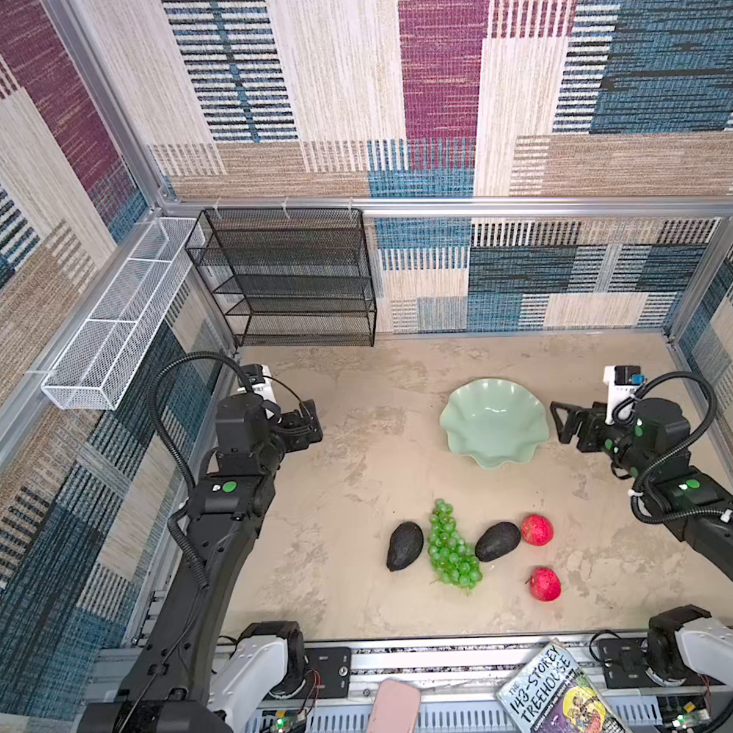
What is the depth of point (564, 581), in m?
0.834
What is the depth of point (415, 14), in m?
0.720
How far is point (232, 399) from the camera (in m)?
0.602
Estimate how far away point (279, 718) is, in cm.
72.0
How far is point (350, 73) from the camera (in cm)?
78.4
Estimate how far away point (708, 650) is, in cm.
59.1
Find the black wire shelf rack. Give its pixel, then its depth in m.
(280, 277), 1.125 m
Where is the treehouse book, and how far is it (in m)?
(551, 693), 0.709 m
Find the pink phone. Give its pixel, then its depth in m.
(397, 706), 0.701 m
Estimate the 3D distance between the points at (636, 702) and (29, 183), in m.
1.185
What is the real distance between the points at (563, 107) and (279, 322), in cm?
82.4
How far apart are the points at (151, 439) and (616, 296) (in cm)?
111.8
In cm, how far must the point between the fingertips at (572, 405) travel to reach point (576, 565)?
30.0
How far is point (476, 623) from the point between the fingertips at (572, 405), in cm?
41.2
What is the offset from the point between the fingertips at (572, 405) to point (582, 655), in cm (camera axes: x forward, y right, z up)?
-1.8, 1.2, -42.9
